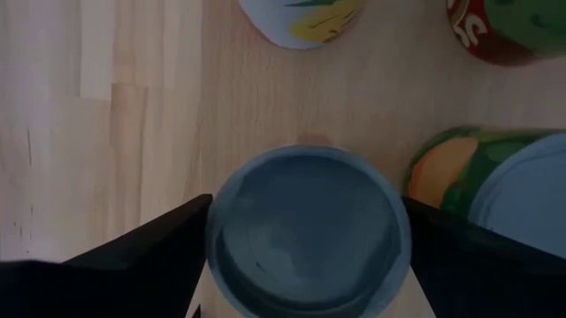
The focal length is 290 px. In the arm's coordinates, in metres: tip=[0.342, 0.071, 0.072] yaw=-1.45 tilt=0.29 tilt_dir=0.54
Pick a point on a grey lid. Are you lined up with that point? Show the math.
Grey lid: at (309, 234)
Going straight down, the gripper lands at: (311, 211)
Offset right in the picture: about -0.001 m
Offset up in the picture: about -0.006 m
Picture right, in the arm's axes = (cos(yaw), sin(yaw)) = (cos(-1.45), sin(-1.45)) = (0.121, -0.993)
Picture up, in the arm's axes = (-sin(yaw), cos(yaw)) = (0.993, 0.121)
Move = offset right * picture right + offset up * picture up = -0.001 * (0.121, -0.993) + (-0.006) * (0.993, 0.121) = (-0.006, 0.000) m
Target = tip + move = (0.342, 0.071) + (-0.006, 0.000) = (0.336, 0.071) m
Distance to move = sqrt((-0.006)^2 + 0.000^2) = 0.006 m
Lined up (within 0.02 m)? 0.006 < 0.02, so yes
